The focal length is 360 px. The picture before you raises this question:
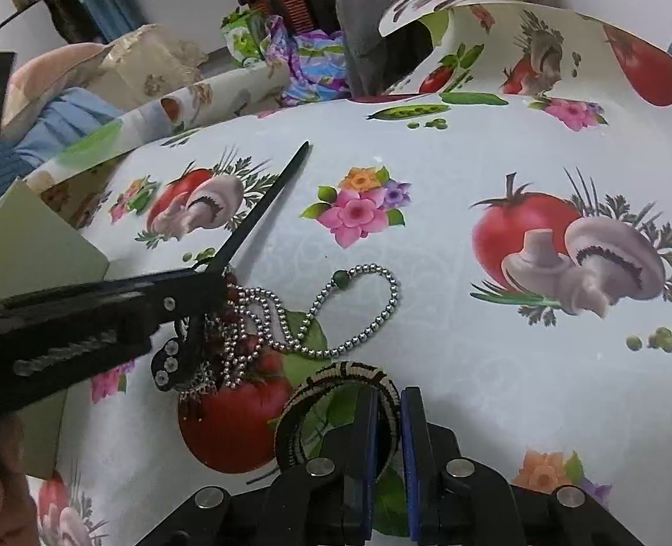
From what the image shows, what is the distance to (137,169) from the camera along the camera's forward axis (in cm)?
33.2

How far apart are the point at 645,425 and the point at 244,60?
4.842ft

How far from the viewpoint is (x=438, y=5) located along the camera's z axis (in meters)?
0.254

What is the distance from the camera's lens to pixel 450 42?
0.430m

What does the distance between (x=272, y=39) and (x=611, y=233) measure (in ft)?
4.437

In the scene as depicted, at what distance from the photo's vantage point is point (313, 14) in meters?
1.185

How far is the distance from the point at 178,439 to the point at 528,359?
162 millimetres

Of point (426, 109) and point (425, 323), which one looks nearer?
point (425, 323)

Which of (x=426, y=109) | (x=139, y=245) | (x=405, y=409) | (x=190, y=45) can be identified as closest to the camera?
(x=405, y=409)

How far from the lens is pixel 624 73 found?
6.19 inches

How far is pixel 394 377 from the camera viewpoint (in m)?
0.137

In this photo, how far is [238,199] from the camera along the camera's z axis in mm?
225

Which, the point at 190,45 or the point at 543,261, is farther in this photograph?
the point at 190,45

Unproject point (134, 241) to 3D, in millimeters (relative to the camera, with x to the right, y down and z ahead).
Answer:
(-159, -28, 249)

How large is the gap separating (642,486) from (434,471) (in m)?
0.095

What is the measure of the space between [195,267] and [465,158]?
0.554ft

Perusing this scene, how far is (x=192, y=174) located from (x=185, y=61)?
25.24 inches

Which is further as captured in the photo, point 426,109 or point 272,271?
point 426,109

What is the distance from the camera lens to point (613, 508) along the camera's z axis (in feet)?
0.258

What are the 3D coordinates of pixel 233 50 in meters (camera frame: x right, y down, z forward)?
(-0.418, -0.849, 1.139)

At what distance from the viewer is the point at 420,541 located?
0.192 ft

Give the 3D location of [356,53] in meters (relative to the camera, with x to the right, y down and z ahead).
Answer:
(0.024, -0.405, 0.569)

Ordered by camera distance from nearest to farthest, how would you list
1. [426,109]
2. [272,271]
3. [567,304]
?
[567,304], [272,271], [426,109]
